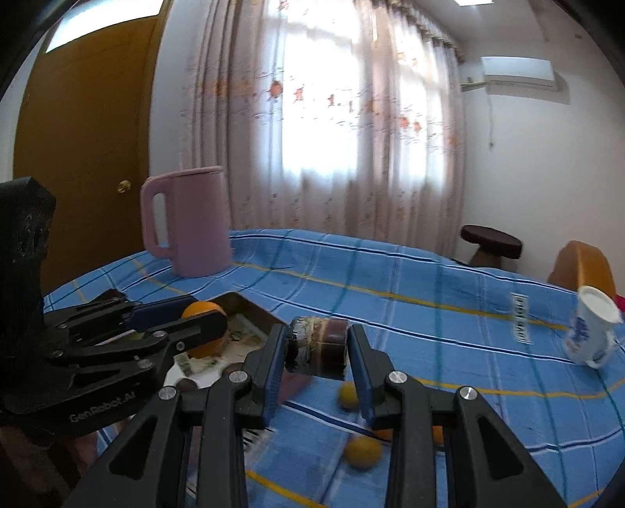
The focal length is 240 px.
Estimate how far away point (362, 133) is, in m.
1.240
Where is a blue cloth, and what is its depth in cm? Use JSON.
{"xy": [456, 342], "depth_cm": 26.6}
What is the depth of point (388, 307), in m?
0.347
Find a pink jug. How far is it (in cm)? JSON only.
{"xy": [198, 251], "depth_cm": 43.1}
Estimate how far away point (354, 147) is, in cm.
128.6
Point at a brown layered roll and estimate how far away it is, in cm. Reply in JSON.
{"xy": [315, 341], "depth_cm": 11.2}
